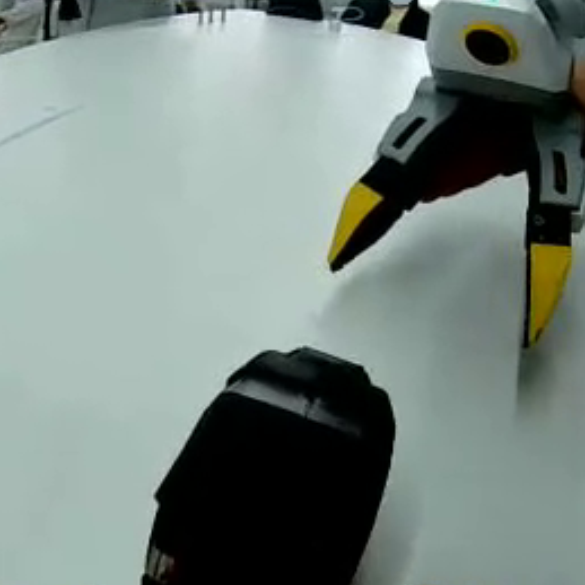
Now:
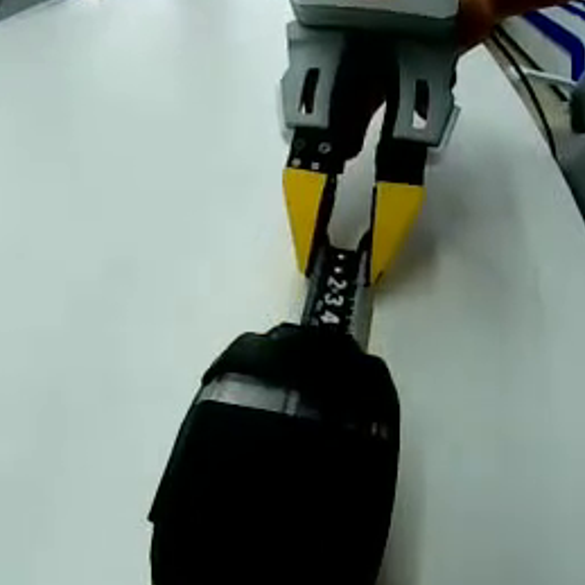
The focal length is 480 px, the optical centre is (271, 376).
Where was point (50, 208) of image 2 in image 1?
[120, 216]
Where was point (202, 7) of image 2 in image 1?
[296, 59]
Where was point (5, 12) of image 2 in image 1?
[102, 20]
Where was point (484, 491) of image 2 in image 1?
[469, 552]
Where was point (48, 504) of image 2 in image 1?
[60, 476]
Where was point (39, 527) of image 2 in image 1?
[47, 494]
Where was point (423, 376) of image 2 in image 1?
[433, 437]
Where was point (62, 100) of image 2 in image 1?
[149, 118]
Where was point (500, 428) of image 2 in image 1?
[495, 498]
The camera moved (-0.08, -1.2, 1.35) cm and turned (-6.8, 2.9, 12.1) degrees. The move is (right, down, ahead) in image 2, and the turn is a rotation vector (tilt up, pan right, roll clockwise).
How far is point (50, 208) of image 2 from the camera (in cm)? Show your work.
In image 1: (120, 216)
Lens distortion: too large to triangulate
Depth ≈ 27.9 cm
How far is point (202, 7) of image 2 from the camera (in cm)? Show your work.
In image 1: (296, 59)
Lens distortion: too large to triangulate
Depth ≈ 66.3 cm
